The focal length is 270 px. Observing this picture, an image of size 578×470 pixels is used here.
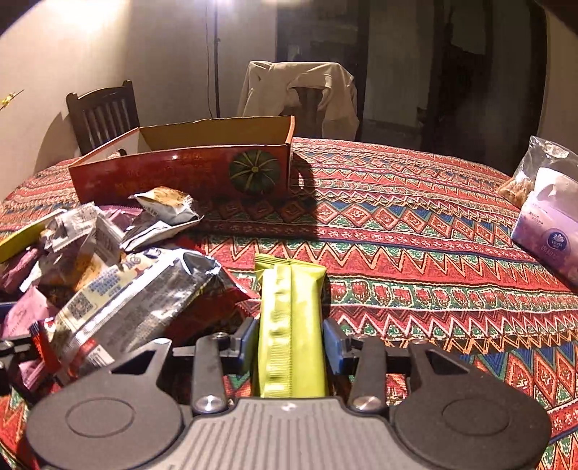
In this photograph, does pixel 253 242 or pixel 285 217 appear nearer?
pixel 253 242

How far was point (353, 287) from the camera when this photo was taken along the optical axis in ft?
0.659

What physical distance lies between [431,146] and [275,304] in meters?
2.165

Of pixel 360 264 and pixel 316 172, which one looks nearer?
pixel 360 264

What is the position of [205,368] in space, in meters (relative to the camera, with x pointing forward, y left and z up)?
(0.072, 0.025, -0.032)

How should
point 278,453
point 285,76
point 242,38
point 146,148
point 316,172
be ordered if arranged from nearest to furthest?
1. point 278,453
2. point 316,172
3. point 146,148
4. point 285,76
5. point 242,38

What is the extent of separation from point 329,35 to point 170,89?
110.1cm

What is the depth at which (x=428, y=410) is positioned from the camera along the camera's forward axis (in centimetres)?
4.9

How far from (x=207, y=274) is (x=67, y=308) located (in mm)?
95

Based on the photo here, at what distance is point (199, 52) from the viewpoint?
3.942 feet

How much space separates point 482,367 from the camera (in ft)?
0.455

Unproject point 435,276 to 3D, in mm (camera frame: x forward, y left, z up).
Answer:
(213, -129, -13)

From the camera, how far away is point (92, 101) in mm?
651

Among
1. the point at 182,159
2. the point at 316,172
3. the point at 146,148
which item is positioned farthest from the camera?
the point at 146,148

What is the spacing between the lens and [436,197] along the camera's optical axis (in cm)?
33.9

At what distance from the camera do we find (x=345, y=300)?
0.627 ft

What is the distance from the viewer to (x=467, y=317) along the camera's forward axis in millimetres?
175

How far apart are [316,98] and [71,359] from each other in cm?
123.3

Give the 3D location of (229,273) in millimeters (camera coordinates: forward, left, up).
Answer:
(212, 49, -10)

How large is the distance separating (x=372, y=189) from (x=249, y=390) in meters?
0.306

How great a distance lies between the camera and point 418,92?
1512 millimetres

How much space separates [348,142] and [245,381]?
21.68 inches

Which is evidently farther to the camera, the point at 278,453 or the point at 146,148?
the point at 146,148
